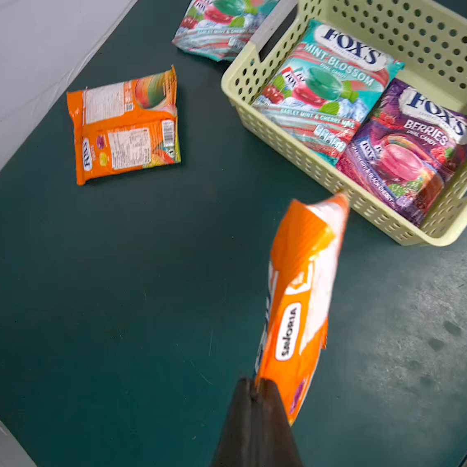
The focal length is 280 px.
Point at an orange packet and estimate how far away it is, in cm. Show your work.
Position in the image: (123, 115)
Opposite edges: (74, 137), (176, 113)
Size in pixels = sqrt((176 - 74)^2 + (137 - 113)^2) = 105 px
Actual size: about 13.6 cm
Depth = focal length * actual size / size in pixels = 280 * 13.6 / 105 = 36.3 cm
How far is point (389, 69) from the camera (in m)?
0.346
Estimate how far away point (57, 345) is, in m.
0.324
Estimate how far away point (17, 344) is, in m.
0.332
